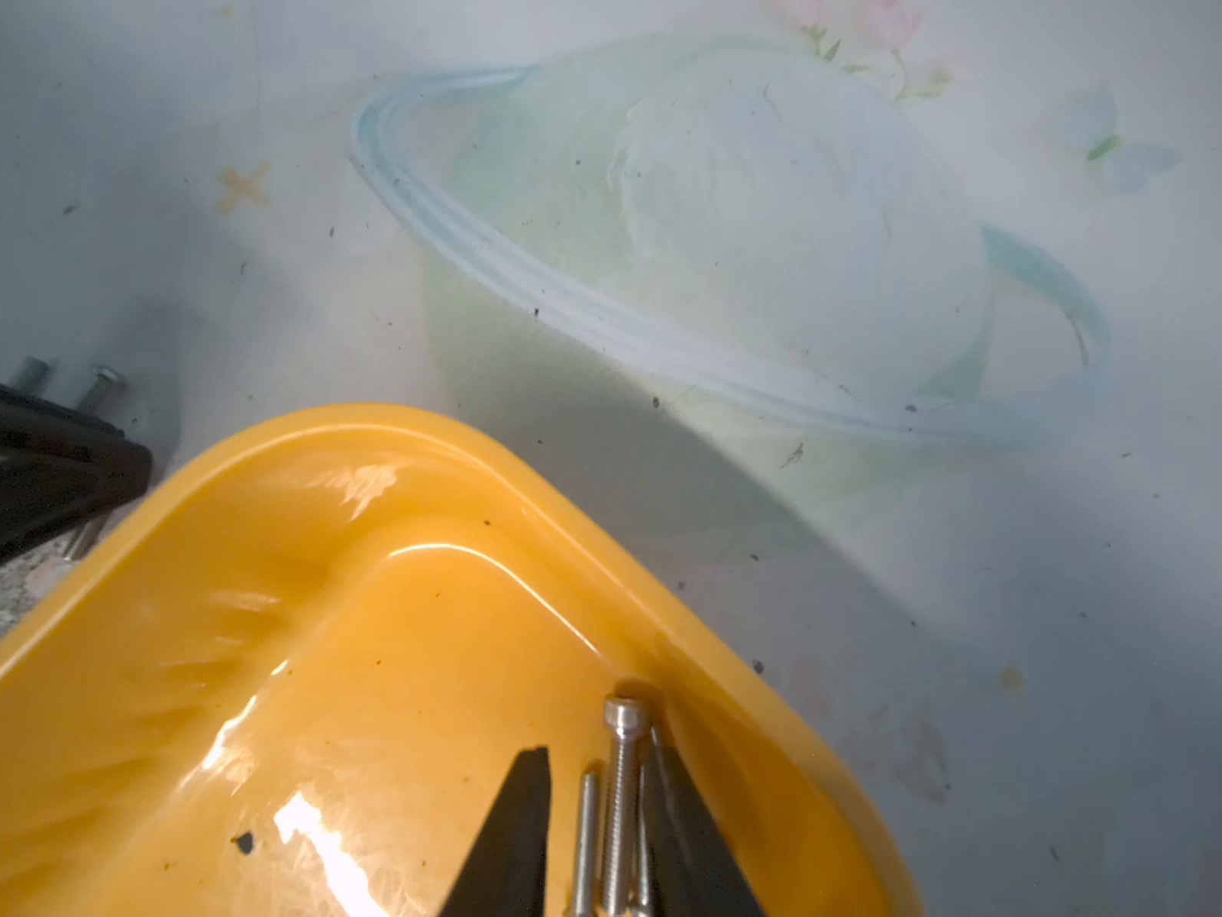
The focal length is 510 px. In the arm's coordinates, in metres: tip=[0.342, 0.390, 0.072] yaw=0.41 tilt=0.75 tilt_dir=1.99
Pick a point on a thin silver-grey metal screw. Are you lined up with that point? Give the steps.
Thin silver-grey metal screw: at (629, 720)
Where the gripper would land if lowered vertically: (586, 720)
Gap right in the image ~ 0.011 m
Gap up in the image ~ 0.002 m
Image right, in the arm's axes = (cos(yaw), sin(yaw)) = (cos(0.41), sin(0.41)) = (0.917, 0.399)
Image up, in the arm's axes = (-sin(yaw), cos(yaw)) = (-0.399, 0.917)
Move = gap right * image right + gap up * image up = 0.011 * (0.917, 0.399) + 0.002 * (-0.399, 0.917) = (0.009, 0.006) m
Target = tip + move = (0.342, 0.390) + (0.009, 0.006) = (0.351, 0.396) m
Distance to move = sqrt(0.009**2 + 0.006**2) = 0.011 m
Lined up (within 0.02 m)? 0.011 < 0.02, so yes
